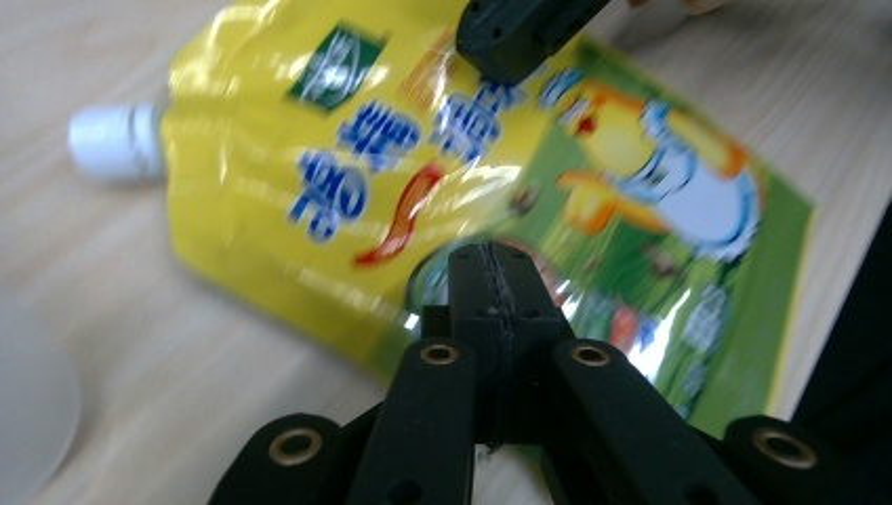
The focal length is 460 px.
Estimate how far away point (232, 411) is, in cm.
12.1
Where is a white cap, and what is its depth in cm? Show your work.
Pixel: (112, 131)
Endpoints: (113, 105), (117, 181)
Apparent span = sqrt((117 - 113)^2 + (181 - 105)^2) = 76 px
True span: about 2.2 cm
Depth = focal length * true span / apparent span = 460 * 2.2 / 76 = 13.3 cm
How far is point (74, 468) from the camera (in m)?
0.112
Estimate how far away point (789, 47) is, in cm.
20.1
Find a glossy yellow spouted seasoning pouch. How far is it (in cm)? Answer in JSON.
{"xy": [360, 160], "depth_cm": 13.3}
